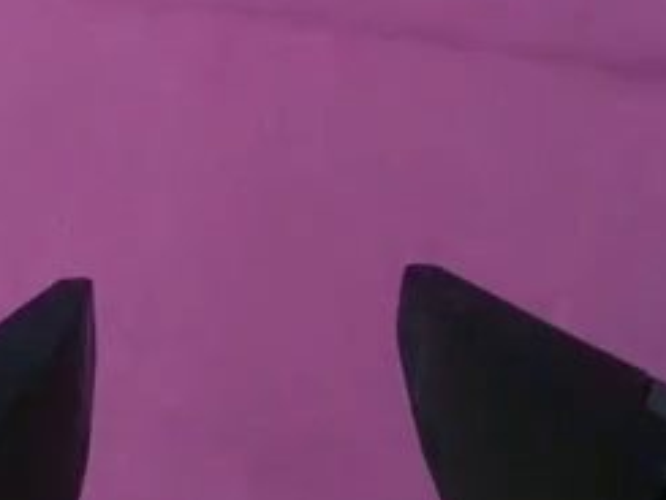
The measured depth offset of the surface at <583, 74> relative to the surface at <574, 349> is 7 cm.
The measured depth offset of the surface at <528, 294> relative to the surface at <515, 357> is 7 cm.
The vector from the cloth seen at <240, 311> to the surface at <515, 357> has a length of 8 cm.
